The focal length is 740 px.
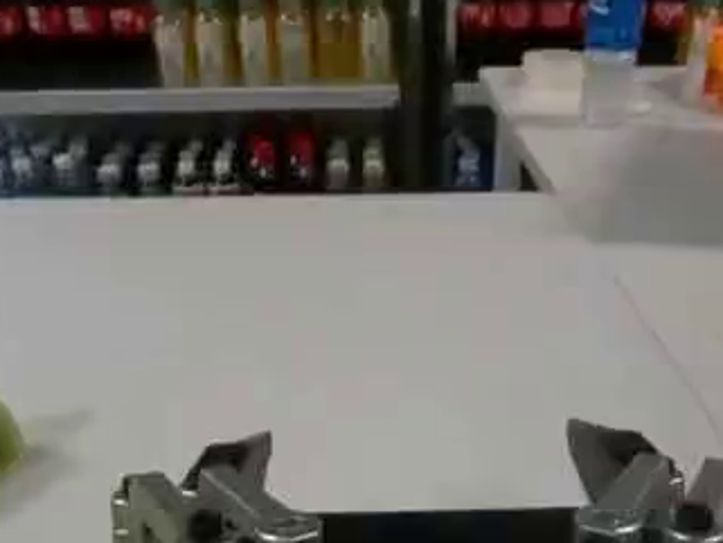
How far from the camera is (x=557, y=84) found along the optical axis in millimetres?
1040

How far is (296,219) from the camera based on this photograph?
24.65 inches

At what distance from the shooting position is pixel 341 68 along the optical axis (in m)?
1.341

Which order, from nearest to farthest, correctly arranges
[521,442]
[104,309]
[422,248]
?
1. [521,442]
2. [104,309]
3. [422,248]

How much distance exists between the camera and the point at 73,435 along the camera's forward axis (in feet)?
1.258

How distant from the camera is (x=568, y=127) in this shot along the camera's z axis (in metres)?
0.887

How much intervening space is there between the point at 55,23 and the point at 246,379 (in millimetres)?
1085

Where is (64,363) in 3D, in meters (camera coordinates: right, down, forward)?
(-0.175, 0.055, 0.444)

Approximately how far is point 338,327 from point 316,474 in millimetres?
132

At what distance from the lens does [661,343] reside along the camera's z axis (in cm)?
44.7

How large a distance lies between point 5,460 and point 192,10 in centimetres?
109.8

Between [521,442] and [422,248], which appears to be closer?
[521,442]

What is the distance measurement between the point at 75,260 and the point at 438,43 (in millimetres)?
826

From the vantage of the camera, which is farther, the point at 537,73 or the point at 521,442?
the point at 537,73

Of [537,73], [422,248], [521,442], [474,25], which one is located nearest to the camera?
[521,442]

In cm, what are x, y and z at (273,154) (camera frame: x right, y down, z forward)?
(-16.4, -22.1, 141.1)

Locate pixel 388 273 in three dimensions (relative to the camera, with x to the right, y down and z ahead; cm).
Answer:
(2.0, 0.2, 53.7)

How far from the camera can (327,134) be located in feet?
4.973

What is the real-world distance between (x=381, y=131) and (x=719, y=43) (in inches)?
27.59

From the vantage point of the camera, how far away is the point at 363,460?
0.361 m

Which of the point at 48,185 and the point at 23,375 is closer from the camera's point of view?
the point at 23,375

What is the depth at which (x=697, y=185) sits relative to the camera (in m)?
0.699

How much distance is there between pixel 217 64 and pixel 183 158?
0.212 m
